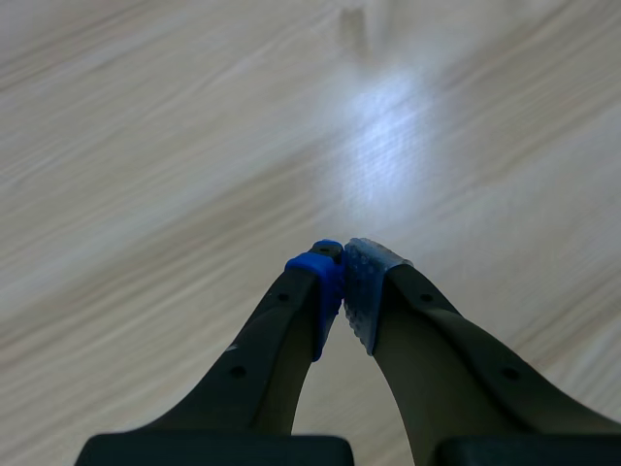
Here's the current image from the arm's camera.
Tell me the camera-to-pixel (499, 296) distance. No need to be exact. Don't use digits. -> Twenty centimetres.
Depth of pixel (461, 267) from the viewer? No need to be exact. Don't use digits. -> Twenty-one centimetres.
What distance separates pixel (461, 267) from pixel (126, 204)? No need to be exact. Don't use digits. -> Twenty centimetres.
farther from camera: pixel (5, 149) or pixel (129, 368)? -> Pixel (5, 149).
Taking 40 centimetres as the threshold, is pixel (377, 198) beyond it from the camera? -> No.
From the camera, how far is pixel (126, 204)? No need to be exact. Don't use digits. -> Twenty-three centimetres.
